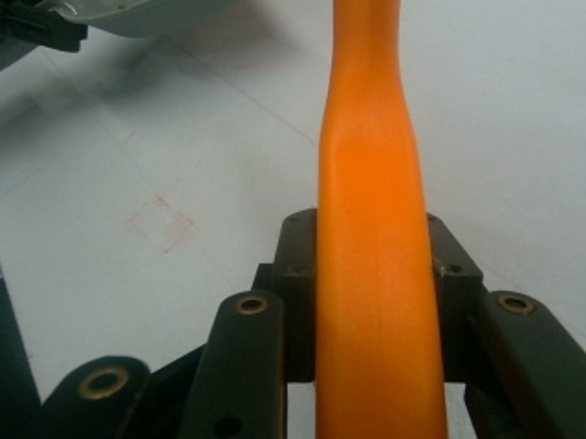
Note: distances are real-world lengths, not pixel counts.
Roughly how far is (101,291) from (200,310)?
6.9 cm

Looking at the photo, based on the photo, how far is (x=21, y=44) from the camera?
313 mm

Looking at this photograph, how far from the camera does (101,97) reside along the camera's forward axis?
349mm

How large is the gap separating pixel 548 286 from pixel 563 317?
0.54 inches

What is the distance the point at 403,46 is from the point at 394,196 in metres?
0.22

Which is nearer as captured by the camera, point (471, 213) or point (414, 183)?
point (414, 183)

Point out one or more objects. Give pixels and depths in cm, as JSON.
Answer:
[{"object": "orange handle", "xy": [372, 227], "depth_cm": 7.9}]

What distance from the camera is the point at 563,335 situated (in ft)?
0.20

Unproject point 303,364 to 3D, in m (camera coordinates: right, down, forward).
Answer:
(0.002, 0.029, 0.078)

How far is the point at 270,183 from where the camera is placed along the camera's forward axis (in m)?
0.24

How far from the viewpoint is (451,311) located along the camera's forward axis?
0.249 ft

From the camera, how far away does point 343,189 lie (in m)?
0.08

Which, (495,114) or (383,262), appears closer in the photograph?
(383,262)

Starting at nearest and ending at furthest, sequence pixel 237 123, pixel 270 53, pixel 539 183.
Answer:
pixel 539 183 < pixel 237 123 < pixel 270 53

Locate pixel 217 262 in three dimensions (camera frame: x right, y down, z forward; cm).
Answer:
(-4.1, 2.3, 22.1)

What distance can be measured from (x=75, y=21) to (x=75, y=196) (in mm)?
116

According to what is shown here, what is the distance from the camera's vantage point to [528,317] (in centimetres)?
6.5

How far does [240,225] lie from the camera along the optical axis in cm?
22.9
